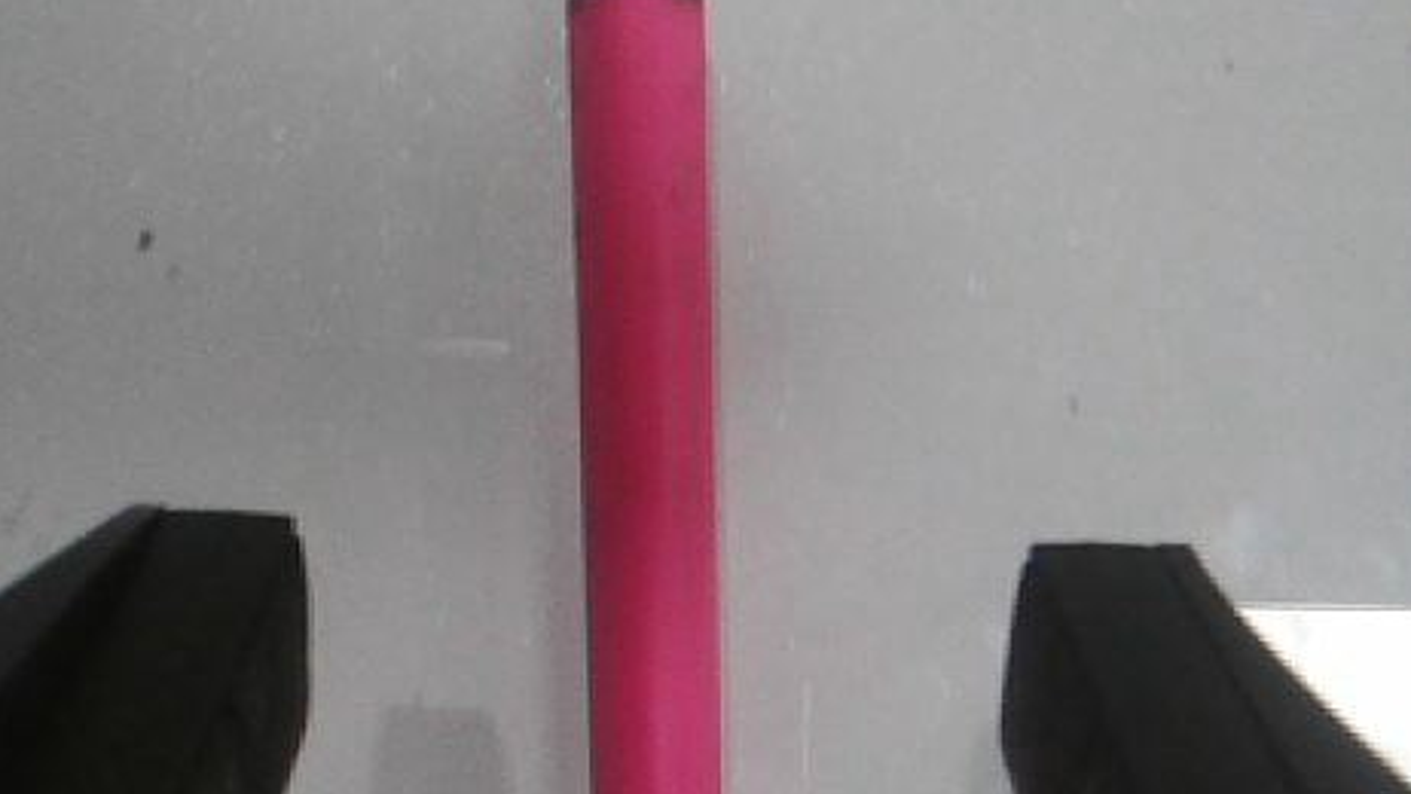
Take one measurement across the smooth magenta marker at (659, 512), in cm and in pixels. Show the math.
Real size: about 1.5 cm
Opposite edges: (584, 514), (715, 511)
Size in pixels = sqrt((715 - 584)^2 + (514 - 511)^2) = 131 px
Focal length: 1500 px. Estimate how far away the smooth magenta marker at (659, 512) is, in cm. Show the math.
Distance from the camera = focal length * real size / size in pixels = 1500 * 1.5 / 131 = 17.2 cm
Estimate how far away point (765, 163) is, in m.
0.177
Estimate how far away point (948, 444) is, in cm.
17.7
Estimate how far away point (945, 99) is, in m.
0.176
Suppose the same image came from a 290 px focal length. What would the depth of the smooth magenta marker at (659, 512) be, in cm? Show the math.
Distance from the camera = focal length * real size / size in pixels = 290 * 1.5 / 131 = 3.3 cm
